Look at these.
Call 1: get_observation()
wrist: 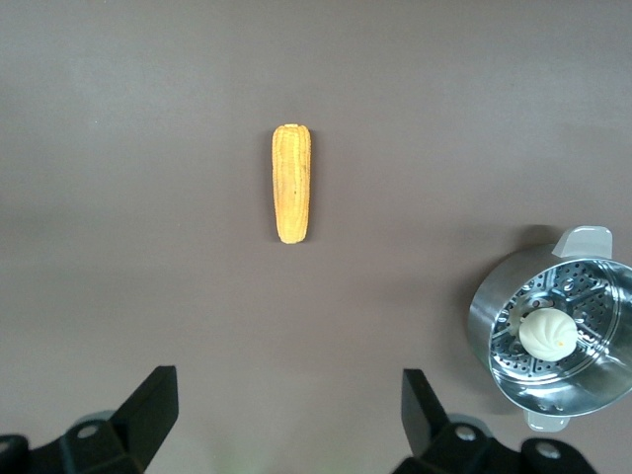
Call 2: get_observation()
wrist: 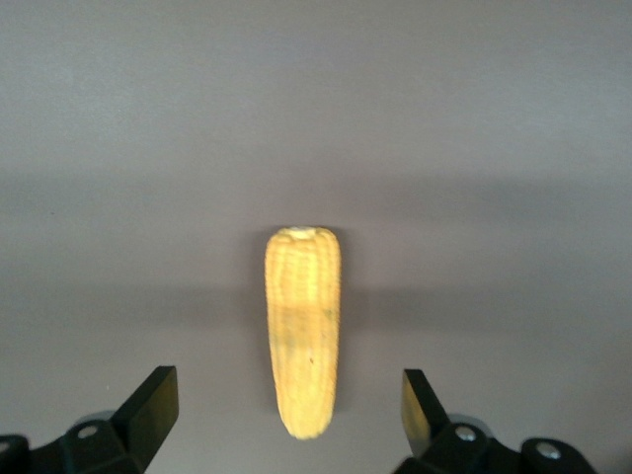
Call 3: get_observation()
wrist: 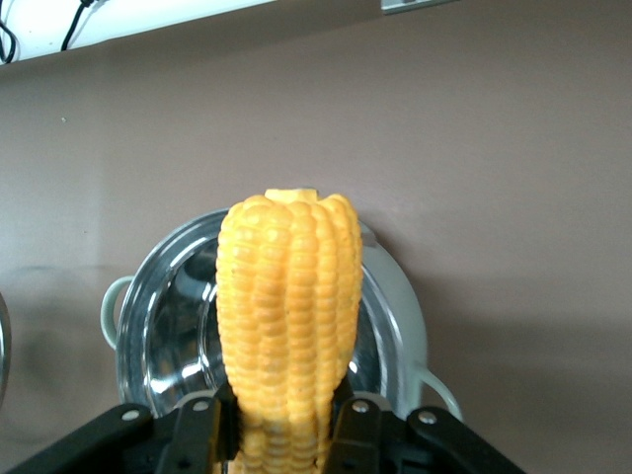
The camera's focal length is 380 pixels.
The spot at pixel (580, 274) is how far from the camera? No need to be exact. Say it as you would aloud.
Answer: Three hundred twenty-eight millimetres
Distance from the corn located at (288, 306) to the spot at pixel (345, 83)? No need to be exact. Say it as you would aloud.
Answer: Three hundred fifty-two millimetres
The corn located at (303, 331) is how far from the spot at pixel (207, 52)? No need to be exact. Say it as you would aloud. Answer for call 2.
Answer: One hundred ninety-one millimetres
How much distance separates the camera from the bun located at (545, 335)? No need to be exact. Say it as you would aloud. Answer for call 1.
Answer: Five hundred fifty millimetres
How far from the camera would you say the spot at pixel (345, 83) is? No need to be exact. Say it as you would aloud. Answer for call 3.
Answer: Four hundred ten millimetres
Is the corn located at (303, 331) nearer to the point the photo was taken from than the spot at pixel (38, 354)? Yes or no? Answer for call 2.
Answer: Yes
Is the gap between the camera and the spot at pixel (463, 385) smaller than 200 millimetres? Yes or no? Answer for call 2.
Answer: No
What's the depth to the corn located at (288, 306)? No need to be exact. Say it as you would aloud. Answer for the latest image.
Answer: One hundred fifteen millimetres
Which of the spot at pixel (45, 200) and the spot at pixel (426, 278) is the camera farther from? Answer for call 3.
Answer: The spot at pixel (45, 200)
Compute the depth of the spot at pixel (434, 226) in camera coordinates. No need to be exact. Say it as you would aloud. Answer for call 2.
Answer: Two hundred seventy-four millimetres
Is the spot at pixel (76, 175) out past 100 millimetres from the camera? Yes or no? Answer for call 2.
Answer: Yes
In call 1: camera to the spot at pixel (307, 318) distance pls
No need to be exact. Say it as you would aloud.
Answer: Five hundred eighty-seven millimetres
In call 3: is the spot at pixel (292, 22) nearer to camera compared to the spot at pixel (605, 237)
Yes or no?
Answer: No
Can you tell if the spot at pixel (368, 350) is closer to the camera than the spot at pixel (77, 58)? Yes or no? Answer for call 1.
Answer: No
